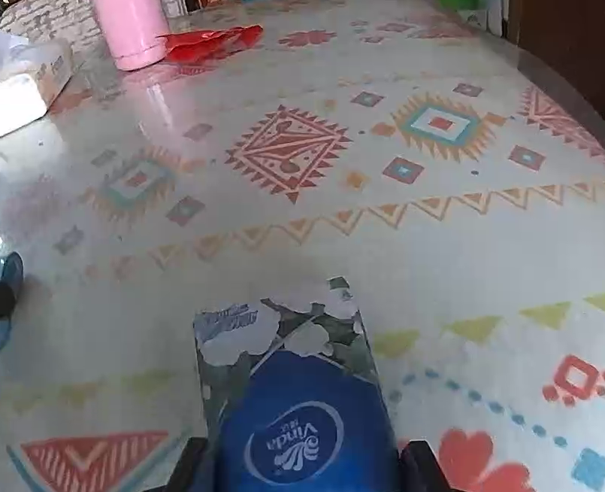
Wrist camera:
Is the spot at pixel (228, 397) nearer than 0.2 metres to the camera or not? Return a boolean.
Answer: true
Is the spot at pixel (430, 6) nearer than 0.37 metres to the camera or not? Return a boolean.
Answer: false
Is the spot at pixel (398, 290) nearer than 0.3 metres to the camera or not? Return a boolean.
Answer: true
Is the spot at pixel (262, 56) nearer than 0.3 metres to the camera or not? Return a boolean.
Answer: false
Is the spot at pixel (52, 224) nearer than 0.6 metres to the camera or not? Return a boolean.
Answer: true
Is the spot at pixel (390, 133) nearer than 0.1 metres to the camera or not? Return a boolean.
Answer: false
